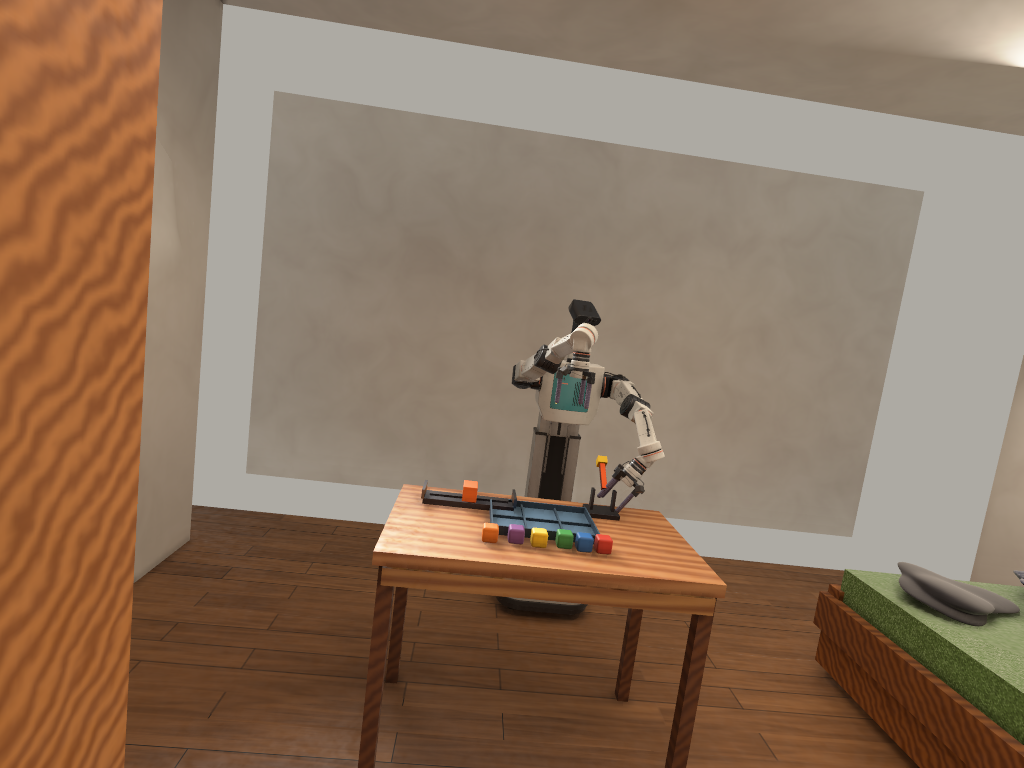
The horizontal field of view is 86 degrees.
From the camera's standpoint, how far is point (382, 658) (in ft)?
5.058

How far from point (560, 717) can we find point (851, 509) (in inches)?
145.59

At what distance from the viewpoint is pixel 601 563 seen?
1.604 metres

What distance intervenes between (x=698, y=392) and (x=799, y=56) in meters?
2.453

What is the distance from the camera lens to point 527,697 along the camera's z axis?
2148mm

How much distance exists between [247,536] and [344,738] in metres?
1.722

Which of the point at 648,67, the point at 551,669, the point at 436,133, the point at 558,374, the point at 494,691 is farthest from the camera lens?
the point at 436,133

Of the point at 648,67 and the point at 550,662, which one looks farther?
the point at 648,67

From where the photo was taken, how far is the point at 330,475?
14.182ft

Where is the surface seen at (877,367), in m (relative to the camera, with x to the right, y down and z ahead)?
(2.976, -0.134, 4.470)

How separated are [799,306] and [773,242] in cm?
55.2

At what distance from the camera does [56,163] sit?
516mm

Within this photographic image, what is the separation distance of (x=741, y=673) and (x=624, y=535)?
1221 mm

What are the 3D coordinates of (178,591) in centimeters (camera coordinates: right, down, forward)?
(-155.5, 96.8, 256.1)

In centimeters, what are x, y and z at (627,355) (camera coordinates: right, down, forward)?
(91.3, -22.5, 434.0)

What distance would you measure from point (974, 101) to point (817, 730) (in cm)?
305.5

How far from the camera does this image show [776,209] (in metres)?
4.264

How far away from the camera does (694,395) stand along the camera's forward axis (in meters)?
4.411

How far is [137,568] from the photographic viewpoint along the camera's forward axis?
2.597m

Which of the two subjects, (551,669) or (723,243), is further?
(723,243)

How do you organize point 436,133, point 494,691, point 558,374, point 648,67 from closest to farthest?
1. point 558,374
2. point 494,691
3. point 648,67
4. point 436,133

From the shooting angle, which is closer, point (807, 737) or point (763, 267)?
point (807, 737)

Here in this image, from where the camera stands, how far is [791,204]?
4.266 meters
